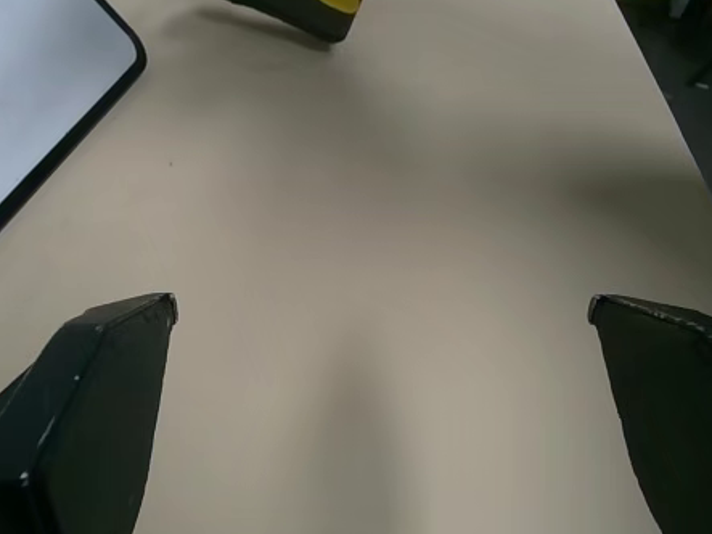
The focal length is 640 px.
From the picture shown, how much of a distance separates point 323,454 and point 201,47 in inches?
8.30

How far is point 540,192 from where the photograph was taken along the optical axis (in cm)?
26.5

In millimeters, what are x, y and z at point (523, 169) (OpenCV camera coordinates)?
(72, -42, 274)

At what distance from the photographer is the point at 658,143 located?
31.3cm

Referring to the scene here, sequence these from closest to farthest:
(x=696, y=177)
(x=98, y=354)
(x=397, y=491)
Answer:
(x=98, y=354)
(x=397, y=491)
(x=696, y=177)

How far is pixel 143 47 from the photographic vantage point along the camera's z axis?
278 millimetres

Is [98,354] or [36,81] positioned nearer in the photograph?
[98,354]

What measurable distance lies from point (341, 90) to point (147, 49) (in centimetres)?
9.1

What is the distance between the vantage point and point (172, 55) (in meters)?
0.285

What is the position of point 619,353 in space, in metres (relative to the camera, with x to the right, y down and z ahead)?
(0.040, 0.013, 0.098)

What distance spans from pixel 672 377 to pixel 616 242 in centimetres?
18.5

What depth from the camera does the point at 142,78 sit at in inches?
10.56

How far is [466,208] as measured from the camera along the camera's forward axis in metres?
0.248

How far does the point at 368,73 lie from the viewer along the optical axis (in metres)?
0.305

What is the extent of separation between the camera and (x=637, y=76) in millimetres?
360

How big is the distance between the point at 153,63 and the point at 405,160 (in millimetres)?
121

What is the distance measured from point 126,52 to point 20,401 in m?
0.239

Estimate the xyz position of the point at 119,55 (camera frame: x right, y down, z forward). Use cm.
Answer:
(-10.1, -9.0, 26.4)

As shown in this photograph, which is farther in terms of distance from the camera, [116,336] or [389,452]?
[389,452]

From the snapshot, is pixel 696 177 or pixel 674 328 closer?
pixel 674 328

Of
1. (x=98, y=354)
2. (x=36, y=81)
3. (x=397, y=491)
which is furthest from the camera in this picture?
(x=36, y=81)

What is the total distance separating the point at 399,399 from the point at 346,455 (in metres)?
0.024

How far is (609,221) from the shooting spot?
0.261 metres
